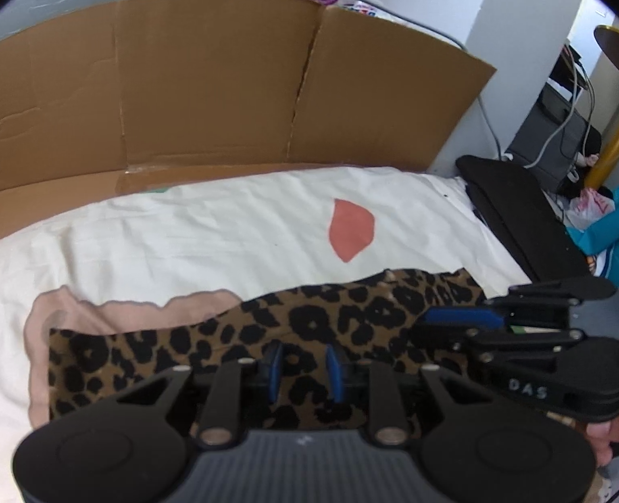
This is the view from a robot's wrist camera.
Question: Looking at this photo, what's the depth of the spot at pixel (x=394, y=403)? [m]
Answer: Measured from the camera, the spot at pixel (x=394, y=403) is 0.069 m away.

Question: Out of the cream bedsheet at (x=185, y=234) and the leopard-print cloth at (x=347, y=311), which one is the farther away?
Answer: As for the cream bedsheet at (x=185, y=234) and the leopard-print cloth at (x=347, y=311), the farther away is the cream bedsheet.

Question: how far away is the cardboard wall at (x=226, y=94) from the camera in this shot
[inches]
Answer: Seen from the camera, the cardboard wall at (x=226, y=94) lies at a depth of 12.3 in.

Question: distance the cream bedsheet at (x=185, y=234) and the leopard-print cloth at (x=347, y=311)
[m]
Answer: The distance from the cream bedsheet at (x=185, y=234) to the leopard-print cloth at (x=347, y=311) is 0.169 m.

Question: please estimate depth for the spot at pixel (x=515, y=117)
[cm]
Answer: From the viewpoint of this photo, the spot at pixel (x=515, y=117) is 43.9 cm away.

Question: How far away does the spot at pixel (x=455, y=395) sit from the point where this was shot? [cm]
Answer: The estimated depth of the spot at pixel (x=455, y=395) from the camera is 7.3 cm.

